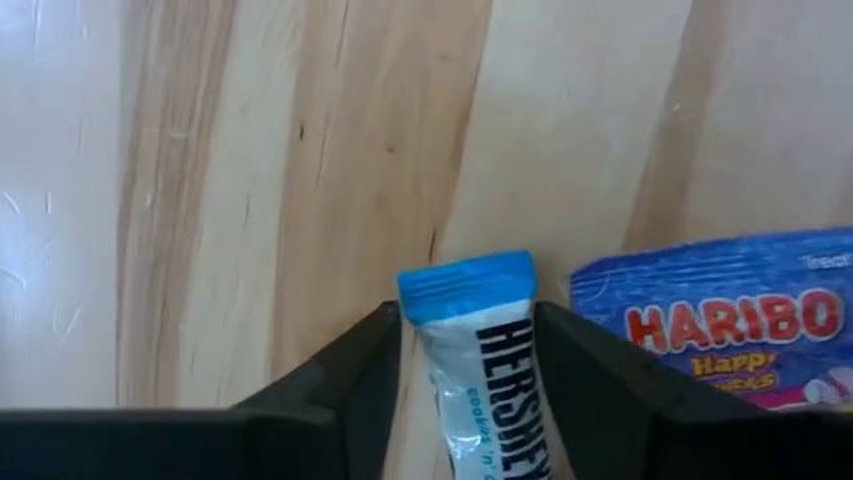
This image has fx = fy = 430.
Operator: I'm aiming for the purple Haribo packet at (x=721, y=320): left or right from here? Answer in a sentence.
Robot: The purple Haribo packet at (x=721, y=320) lies to the gripper's right.
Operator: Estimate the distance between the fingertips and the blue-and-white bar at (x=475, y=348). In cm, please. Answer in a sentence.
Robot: Distance from the claw tips to the blue-and-white bar at (x=475, y=348) is estimated at 1.3 centimetres.
